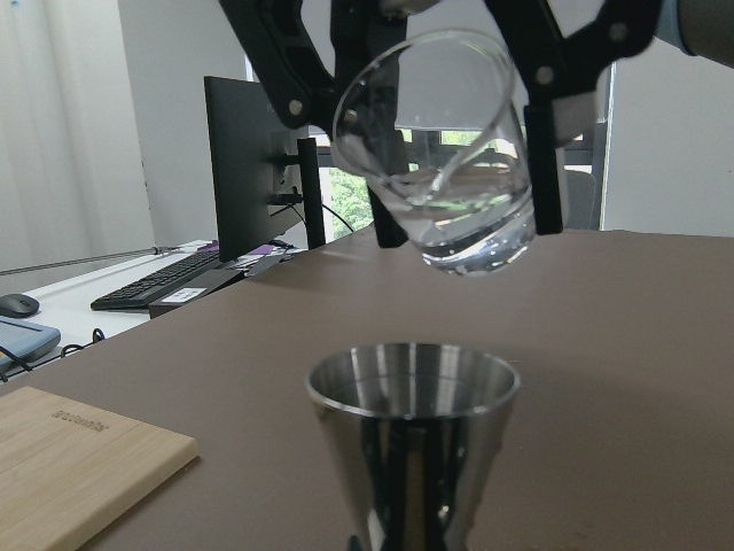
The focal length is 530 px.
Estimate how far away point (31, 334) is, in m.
0.941
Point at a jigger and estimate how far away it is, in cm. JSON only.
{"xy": [408, 385], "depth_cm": 13.9}
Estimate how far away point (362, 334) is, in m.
0.689
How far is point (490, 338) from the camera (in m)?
0.658
